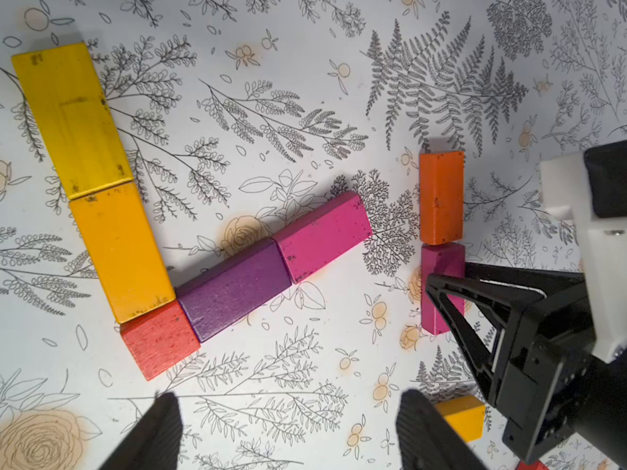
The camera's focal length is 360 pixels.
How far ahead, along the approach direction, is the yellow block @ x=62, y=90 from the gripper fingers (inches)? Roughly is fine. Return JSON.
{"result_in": 4}
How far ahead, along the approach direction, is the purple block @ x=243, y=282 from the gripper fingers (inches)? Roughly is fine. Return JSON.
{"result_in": 4}
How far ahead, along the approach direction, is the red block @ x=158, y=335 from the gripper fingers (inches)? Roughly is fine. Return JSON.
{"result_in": 3}
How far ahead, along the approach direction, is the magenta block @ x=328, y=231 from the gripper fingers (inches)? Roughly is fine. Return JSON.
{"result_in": 5}
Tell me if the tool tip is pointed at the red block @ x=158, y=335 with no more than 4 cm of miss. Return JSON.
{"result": false}
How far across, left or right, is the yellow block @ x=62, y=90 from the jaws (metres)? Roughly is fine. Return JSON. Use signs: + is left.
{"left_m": 0.10}
